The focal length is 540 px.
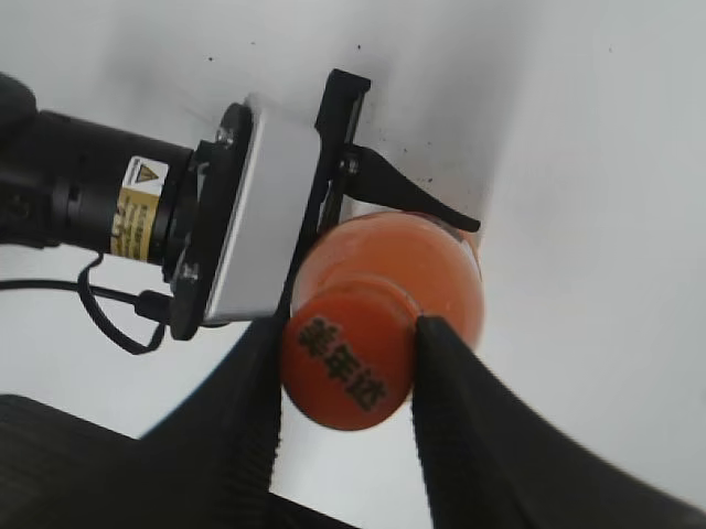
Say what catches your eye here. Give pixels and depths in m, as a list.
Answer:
- cap [348, 366]: 0.108 m

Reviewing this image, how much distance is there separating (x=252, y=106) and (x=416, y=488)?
0.938 feet

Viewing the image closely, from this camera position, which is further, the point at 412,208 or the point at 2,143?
the point at 412,208

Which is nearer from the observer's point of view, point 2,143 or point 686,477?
point 2,143

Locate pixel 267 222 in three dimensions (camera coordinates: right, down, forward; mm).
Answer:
(-28, -7, 169)

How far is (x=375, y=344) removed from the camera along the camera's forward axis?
0.355ft

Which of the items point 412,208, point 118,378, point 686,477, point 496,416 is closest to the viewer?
point 496,416

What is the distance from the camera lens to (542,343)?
1.129ft

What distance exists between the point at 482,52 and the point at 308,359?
0.285m

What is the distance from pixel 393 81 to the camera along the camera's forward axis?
1.139 ft

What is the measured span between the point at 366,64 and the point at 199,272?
22.5 cm

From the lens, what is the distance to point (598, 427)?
34.1 centimetres

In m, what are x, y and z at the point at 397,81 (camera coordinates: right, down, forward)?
(0.027, -0.105, 0.347)

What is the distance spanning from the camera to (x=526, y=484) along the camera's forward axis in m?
0.063

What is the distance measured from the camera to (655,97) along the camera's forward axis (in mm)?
326

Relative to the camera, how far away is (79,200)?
21.7 cm

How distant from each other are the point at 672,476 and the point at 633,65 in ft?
0.827

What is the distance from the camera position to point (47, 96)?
37.7cm
